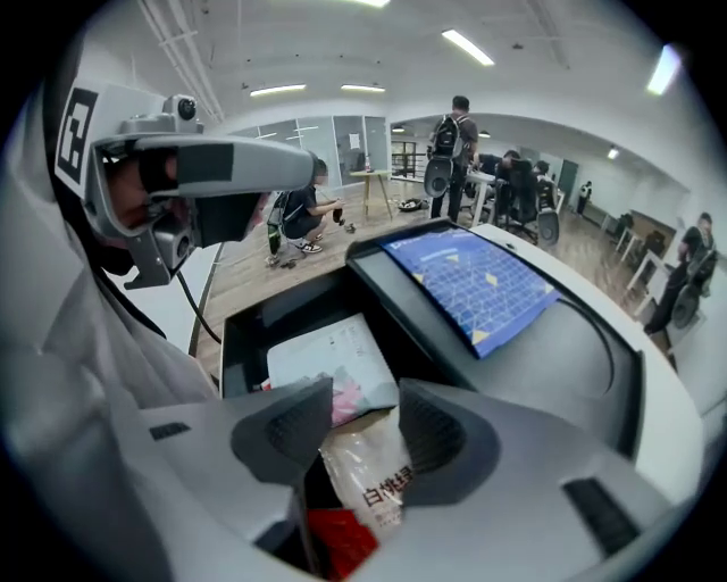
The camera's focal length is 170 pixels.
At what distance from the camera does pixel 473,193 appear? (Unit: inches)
Somewhere near 91.8 inches.

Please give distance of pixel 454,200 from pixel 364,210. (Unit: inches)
It's about 58.1 inches.

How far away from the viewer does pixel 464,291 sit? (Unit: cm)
Around 9.8 centimetres.

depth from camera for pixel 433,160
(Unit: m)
Pixel 433,160 sits about 1.490 metres away.

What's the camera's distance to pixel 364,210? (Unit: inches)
Pixel 364,210 sits about 105.9 inches away.

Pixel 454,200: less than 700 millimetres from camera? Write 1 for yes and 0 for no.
0

